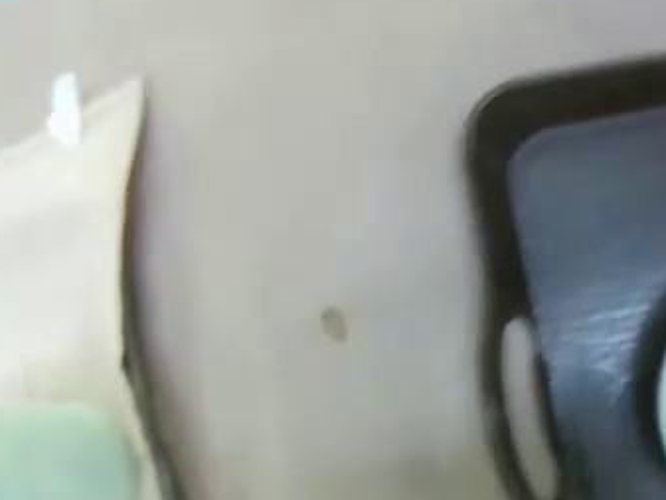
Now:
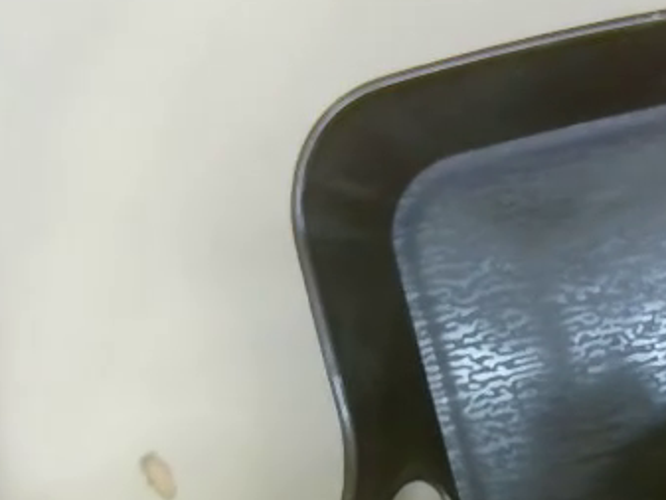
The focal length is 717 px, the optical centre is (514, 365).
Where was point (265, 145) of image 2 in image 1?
[400, 124]
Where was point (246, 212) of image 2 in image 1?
[387, 161]
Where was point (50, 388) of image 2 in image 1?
[248, 258]
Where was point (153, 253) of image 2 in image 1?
[327, 180]
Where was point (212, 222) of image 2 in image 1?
[366, 165]
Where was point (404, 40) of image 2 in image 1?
[480, 72]
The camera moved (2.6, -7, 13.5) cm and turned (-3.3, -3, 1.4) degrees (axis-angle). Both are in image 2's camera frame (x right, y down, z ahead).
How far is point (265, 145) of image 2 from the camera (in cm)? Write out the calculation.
Same point in image 1: (400, 124)
Lens distortion: too large to triangulate
Depth ≈ 17.5 cm
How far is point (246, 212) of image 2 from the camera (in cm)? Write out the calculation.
Same point in image 1: (387, 161)
Lens distortion: too large to triangulate
Depth ≈ 17.7 cm
